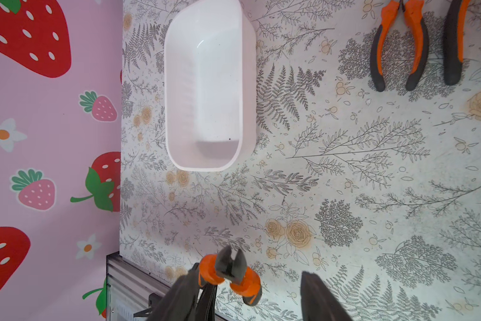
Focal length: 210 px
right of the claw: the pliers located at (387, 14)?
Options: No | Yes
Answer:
Yes
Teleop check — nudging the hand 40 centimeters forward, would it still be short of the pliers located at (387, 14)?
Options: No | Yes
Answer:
No
